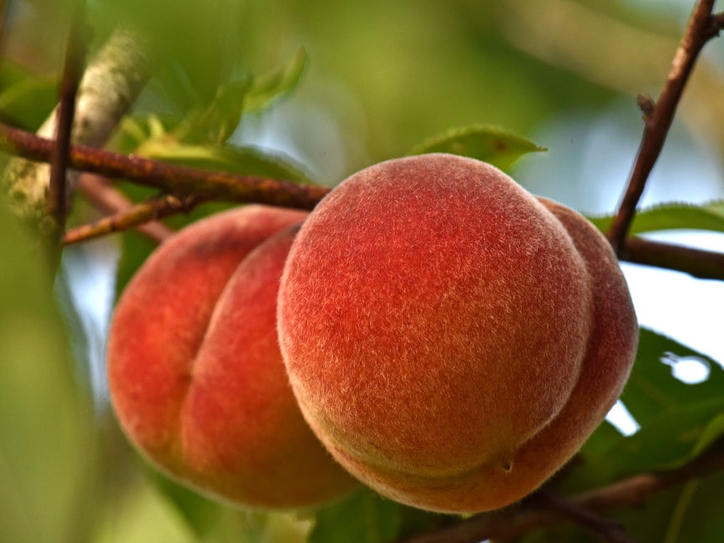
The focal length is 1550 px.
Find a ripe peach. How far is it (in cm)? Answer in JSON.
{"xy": [453, 332], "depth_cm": 26.9}
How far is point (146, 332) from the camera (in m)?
0.336
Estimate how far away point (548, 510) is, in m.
0.331
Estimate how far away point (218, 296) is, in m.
0.336
